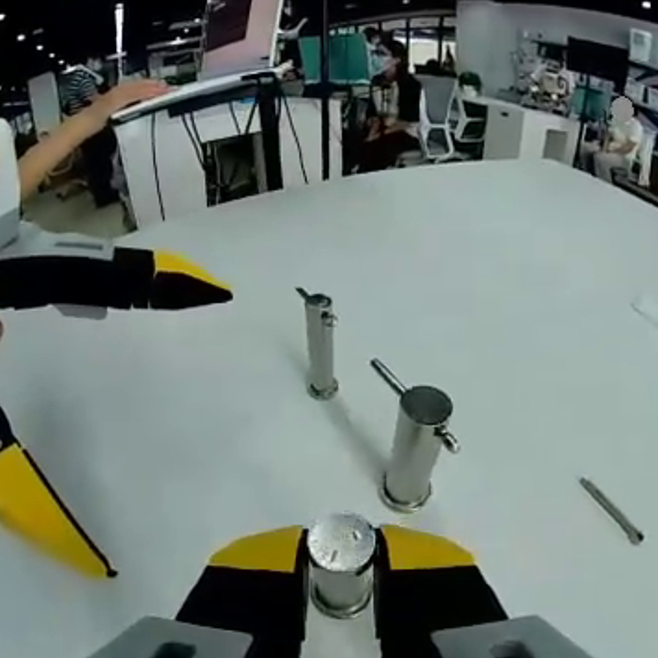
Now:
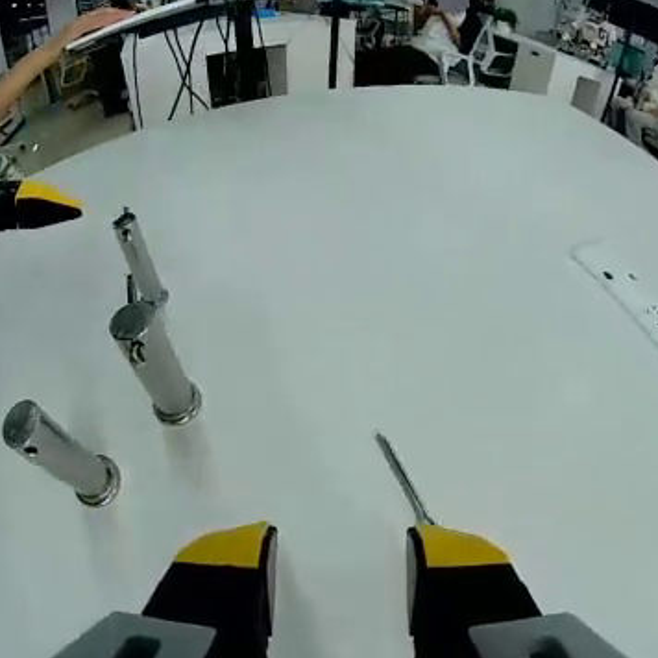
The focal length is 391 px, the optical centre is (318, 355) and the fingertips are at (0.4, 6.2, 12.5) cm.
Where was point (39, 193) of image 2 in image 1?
[182, 267]
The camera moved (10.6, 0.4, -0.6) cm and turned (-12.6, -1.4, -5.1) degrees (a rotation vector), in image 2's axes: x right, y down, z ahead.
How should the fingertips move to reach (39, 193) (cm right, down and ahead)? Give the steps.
Match in image 1: (182, 267)
Lens distortion: too large to triangulate
Depth: about 18.2 cm
Right of the camera: about -17.5 cm
Down from the camera: about -10.2 cm
Offset = (right, down, depth) - fingertips = (-17.5, -10.2, 18.2) - (0.4, 6.2, 12.5) = (-17.9, -16.4, 5.7) cm
If I closed now, would that point be between the fingertips? no
